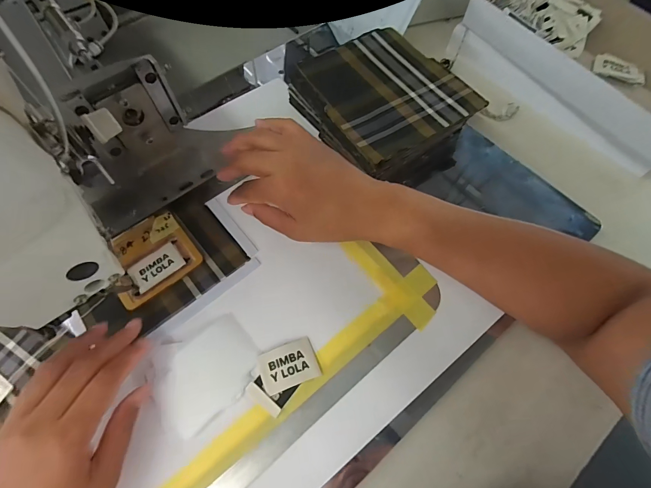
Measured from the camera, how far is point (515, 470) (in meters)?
0.267

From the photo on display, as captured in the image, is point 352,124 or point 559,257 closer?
point 559,257

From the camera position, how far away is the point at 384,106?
35.6 cm

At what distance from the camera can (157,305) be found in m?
0.310

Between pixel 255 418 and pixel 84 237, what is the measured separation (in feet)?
0.605

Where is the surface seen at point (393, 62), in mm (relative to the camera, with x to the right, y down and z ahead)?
(79, -213, 388)

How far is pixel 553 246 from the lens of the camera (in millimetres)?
270

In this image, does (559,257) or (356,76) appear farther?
(356,76)

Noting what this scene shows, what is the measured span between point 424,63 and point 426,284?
0.261m

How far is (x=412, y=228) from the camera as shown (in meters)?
0.276

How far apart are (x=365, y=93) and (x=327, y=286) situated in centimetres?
22.0

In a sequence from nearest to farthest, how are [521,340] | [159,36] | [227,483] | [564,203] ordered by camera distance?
1. [227,483]
2. [521,340]
3. [564,203]
4. [159,36]

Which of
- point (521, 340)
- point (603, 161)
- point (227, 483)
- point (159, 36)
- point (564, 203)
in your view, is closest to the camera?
point (227, 483)

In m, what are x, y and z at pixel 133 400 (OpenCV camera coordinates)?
(-0.144, 0.118, 0.249)

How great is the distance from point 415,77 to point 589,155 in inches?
9.47

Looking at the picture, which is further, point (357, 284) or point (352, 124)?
point (352, 124)

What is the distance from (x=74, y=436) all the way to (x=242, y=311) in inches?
5.52

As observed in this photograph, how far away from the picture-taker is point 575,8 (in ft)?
1.422

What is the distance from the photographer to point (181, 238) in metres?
0.335

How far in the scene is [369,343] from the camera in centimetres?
29.4

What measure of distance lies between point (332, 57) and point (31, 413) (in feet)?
1.384

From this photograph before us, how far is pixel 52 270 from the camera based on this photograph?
0.196m

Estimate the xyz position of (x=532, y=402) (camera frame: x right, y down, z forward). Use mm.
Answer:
(182, 140, 291)
